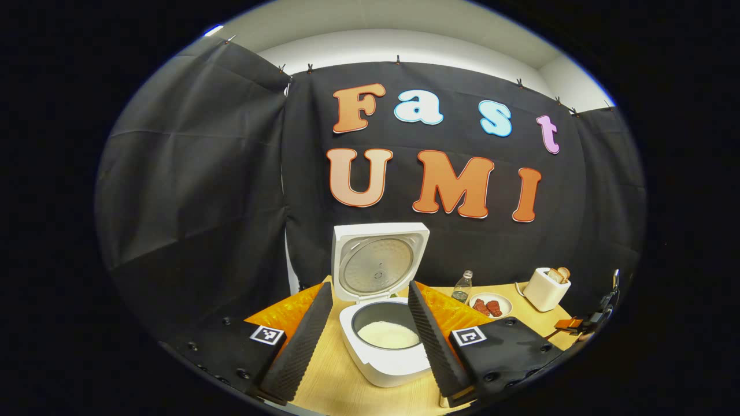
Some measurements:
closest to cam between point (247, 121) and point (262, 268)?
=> Should be point (247, 121).
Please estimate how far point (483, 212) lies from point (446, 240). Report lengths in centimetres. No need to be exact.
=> The distance is about 22 cm.
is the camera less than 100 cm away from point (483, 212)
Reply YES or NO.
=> YES
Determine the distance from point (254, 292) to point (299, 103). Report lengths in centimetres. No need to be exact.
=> Just about 118 cm.
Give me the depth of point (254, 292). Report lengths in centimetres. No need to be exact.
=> Around 70 cm.
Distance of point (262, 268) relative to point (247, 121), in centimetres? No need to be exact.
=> Estimated: 82 cm.
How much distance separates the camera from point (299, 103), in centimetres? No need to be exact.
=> About 84 cm from the camera.
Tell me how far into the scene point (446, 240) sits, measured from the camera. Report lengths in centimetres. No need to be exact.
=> 79 cm from the camera.
